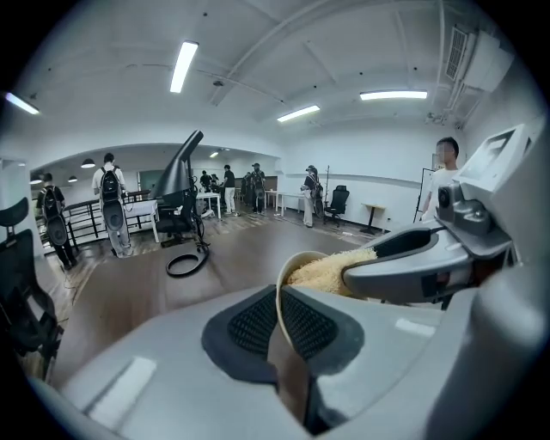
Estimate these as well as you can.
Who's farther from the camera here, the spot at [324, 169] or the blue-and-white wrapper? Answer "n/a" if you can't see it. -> n/a
